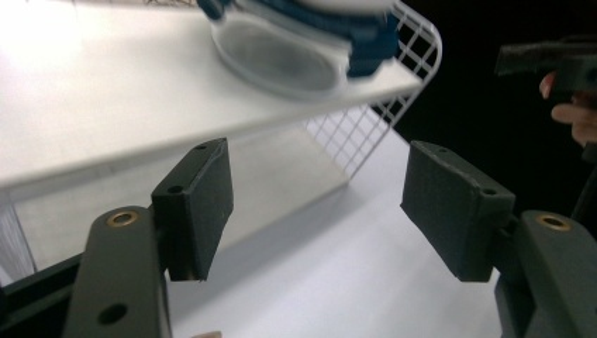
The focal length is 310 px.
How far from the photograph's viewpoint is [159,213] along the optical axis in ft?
0.249

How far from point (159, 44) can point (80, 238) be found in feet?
0.664

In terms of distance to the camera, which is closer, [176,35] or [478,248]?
[478,248]

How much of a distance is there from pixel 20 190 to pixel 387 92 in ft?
0.930

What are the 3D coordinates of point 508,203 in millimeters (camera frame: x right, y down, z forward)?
(52, 8, 75)

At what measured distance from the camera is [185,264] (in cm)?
8.0

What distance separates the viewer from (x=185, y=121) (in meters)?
0.178

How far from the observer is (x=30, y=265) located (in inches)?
10.36

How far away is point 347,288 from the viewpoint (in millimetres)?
378

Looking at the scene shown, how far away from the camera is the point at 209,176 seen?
0.089 m

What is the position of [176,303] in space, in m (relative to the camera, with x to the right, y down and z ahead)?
(-0.119, 0.131, 0.297)

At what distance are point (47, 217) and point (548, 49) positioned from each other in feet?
1.633

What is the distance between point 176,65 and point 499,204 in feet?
0.685

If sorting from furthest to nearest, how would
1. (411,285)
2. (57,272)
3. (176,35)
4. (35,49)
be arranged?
(411,285) > (176,35) > (35,49) > (57,272)

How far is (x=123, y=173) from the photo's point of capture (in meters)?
0.350

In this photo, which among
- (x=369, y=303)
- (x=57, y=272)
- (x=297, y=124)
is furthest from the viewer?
(x=297, y=124)

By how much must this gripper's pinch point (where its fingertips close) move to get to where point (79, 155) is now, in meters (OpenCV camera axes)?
(-0.104, -0.002, 0.030)

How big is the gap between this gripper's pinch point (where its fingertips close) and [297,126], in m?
0.430

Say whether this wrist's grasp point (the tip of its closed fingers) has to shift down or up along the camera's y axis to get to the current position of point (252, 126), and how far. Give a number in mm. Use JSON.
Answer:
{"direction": "up", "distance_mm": 24}

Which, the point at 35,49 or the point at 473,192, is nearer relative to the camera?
the point at 473,192

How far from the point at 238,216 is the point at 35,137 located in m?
0.247

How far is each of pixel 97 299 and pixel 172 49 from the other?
0.694 feet

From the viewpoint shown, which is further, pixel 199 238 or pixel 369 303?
pixel 369 303

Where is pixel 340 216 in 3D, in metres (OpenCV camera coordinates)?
(0.061, 0.069, 0.452)

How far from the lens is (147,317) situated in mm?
48

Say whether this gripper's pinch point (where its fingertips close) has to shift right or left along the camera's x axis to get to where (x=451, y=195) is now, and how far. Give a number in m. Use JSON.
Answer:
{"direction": "right", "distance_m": 0.039}

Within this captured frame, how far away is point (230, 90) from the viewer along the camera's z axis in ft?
0.704
